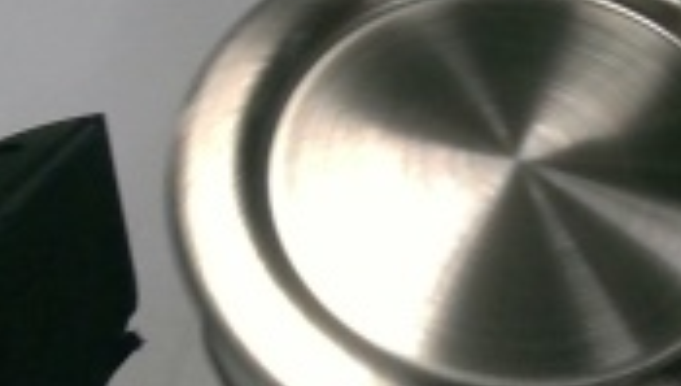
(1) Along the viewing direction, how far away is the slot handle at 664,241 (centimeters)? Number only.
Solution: can't see any slot handle
(2) In terms of distance to the camera, which is greater: the point at 40,79 or the point at 671,126?
Solution: point at 40,79
(3) Estimate the distance that separates the point at 103,290 and the lid at 523,185. In centimeters, please. Number only.
Solution: 4.6
